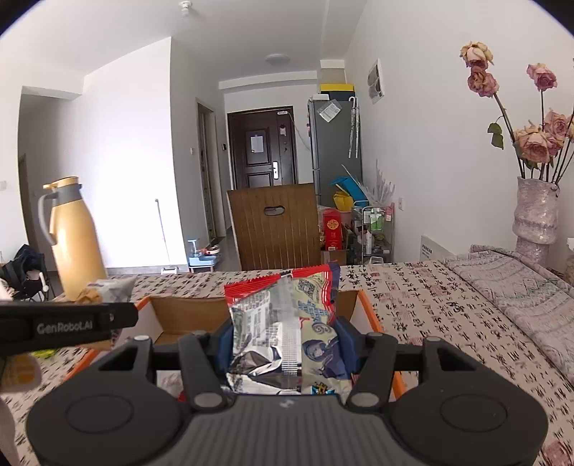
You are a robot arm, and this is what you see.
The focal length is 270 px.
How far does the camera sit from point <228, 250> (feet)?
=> 11.2 ft
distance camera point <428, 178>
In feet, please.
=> 4.2 ft
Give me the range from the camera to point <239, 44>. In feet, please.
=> 8.1 ft
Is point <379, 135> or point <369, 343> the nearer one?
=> Point <369, 343>
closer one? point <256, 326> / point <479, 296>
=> Point <256, 326>
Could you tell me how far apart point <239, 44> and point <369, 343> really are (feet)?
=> 11.9 ft
